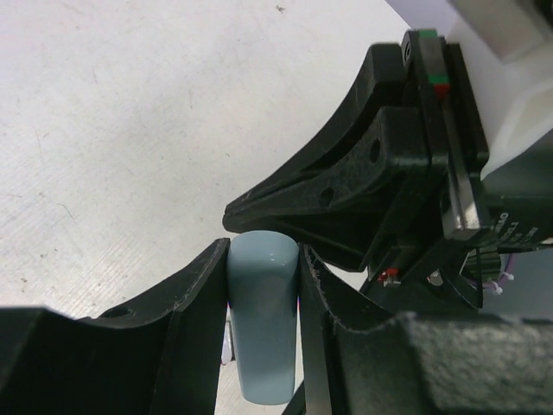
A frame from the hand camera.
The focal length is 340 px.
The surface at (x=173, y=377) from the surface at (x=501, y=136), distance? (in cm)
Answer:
Looks like 10.0 cm.
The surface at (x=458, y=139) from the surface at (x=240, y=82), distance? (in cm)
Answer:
Looks like 35.5 cm.
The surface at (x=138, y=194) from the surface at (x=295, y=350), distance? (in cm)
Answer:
Looks like 24.8 cm.
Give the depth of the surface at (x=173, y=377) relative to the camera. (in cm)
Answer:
It's about 6.9 cm away.
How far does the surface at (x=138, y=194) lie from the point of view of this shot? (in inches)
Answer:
Maybe 13.5 in.
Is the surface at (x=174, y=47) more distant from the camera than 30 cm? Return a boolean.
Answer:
True
